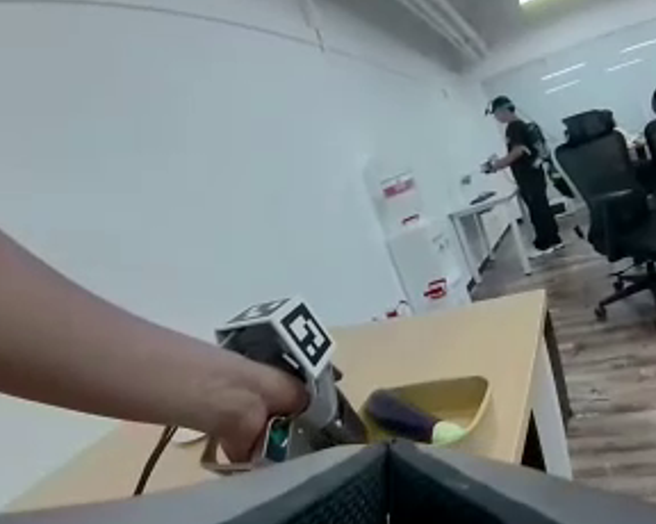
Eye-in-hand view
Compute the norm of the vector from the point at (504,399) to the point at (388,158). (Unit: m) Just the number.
1.75
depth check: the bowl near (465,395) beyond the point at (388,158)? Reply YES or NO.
NO
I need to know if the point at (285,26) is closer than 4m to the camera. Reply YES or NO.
YES
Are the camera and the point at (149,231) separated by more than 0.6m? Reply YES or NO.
YES
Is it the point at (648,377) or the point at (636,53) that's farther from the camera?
point at (636,53)
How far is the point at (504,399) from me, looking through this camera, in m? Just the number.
0.35
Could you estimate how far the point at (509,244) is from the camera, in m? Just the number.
3.69
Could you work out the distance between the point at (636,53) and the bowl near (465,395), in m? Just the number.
5.14
